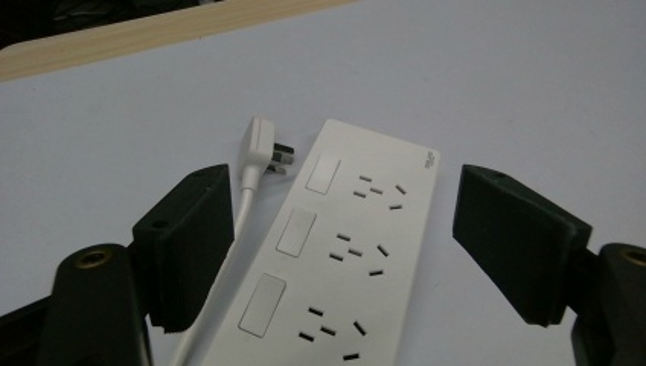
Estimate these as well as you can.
1. Nearer to camera: point (x=147, y=256), or point (x=367, y=195)?
Point (x=147, y=256) is in front.
2. Based on this photo, what's the distance between point (x=445, y=16) and point (x=255, y=243) in cm? Round it.
Looks like 32 centimeters.
3. how far away is point (x=143, y=182) from point (x=32, y=325)
I need it in cm. Round it.
Around 19 centimeters, point to point.
4. How much deeper does point (x=445, y=16) sit in the image than point (x=255, y=243) in cm? Round it.
Around 14 centimeters deeper.
5. Point (x=99, y=173) or point (x=32, y=325), which one's closer?
Point (x=32, y=325) is the nearer one.
6. How far is point (x=367, y=195) away from point (x=99, y=173) in cm? Round it.
That's roughly 20 centimeters.
